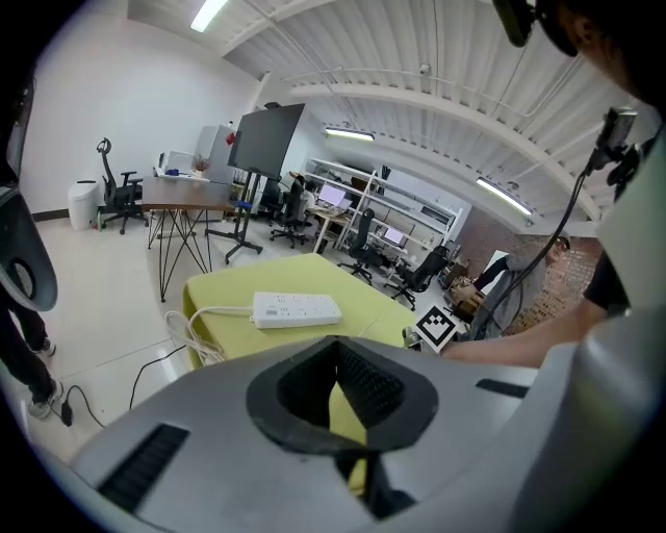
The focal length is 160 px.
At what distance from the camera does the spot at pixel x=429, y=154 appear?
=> 265.1cm
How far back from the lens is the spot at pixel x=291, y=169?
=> 355.5cm
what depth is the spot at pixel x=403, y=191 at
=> 293.3cm
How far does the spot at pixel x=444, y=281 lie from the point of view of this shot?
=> 475.6cm
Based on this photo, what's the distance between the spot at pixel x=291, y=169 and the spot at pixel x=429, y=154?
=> 322.4cm
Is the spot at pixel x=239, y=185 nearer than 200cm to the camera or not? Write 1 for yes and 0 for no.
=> 0
